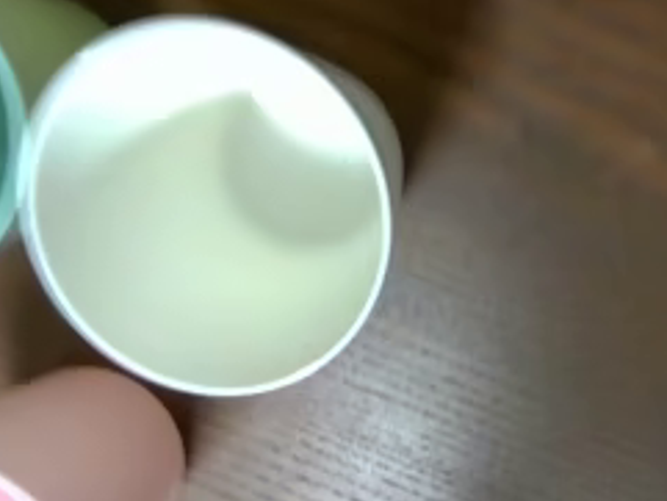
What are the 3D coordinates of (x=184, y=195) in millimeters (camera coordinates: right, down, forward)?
(-37, -14, 241)

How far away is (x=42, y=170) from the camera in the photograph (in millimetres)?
198

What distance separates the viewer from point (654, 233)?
0.25 m

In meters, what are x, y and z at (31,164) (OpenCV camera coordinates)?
(-0.061, -0.018, 0.197)

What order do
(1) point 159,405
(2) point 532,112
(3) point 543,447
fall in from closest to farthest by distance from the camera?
(2) point 532,112 < (3) point 543,447 < (1) point 159,405

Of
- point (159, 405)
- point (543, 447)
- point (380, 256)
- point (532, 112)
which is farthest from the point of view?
point (159, 405)

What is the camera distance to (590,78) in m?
0.25

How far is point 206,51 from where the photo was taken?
0.21 m

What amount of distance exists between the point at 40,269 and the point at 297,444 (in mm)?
121

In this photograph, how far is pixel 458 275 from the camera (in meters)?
0.27

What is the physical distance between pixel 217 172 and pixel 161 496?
0.10 m

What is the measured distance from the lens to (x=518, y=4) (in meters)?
0.25

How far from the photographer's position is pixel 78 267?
204 millimetres

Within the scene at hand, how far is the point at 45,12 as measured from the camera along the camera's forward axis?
9.43 inches

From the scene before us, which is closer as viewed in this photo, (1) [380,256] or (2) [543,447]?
(1) [380,256]

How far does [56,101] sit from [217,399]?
132mm

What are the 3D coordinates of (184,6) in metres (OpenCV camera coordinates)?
(-0.042, -0.070, 0.271)

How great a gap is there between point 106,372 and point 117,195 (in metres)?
0.10

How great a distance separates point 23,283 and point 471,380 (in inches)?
5.67

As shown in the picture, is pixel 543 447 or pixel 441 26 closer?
pixel 441 26

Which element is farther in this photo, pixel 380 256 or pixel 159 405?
pixel 159 405

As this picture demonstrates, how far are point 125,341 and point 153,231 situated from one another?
0.03m

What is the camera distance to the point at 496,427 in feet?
0.91
